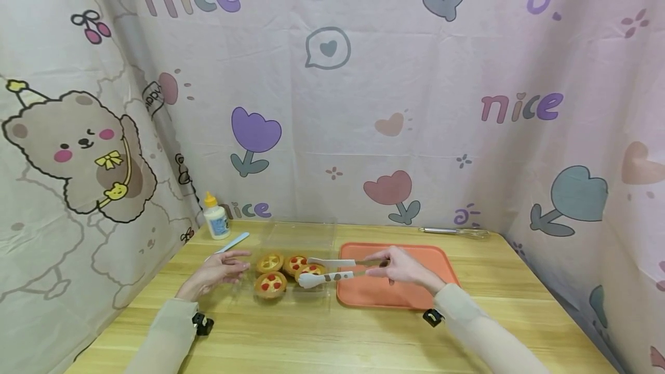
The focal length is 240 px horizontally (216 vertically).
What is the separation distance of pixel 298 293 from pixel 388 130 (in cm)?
51.3

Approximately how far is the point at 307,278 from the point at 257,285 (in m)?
0.131

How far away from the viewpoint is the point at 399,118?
2.084ft

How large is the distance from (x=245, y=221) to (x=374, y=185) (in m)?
0.461

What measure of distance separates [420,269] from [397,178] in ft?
1.140

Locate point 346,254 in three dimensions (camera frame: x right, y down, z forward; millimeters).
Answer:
(21, 216, 685)

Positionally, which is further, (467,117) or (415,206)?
(415,206)

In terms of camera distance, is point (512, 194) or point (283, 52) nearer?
point (283, 52)

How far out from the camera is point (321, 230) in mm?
788

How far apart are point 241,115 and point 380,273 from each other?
557 mm

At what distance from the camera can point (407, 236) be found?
2.542 feet

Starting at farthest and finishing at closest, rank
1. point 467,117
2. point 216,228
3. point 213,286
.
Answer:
1. point 216,228
2. point 467,117
3. point 213,286

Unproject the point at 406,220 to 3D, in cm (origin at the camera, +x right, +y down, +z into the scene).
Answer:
(23.2, 13.3, 82.9)

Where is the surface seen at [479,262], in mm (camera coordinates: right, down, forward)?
(396, 238, 677)

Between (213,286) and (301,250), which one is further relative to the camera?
(301,250)

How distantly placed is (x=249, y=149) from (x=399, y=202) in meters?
0.495

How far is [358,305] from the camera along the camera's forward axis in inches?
21.73

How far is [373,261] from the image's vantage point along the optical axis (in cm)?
54.8

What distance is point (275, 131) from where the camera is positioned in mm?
663

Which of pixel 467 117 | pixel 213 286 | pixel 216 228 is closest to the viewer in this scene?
pixel 213 286

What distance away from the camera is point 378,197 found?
30.28 inches

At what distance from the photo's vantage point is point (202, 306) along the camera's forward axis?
553 mm

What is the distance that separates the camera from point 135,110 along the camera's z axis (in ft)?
1.774
